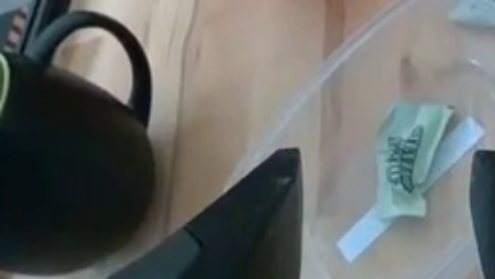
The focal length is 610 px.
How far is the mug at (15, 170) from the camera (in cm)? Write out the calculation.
True span ~ 10.0 cm
Endpoints: (15, 53), (15, 270)
Span in pixels = 270 - 53 = 217 px
Depth = focal length * true span / span in pixels = 610 * 10.0 / 217 = 28.1 cm
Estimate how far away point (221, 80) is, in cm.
35.8
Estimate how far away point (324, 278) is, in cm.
27.0
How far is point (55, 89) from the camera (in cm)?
28.8
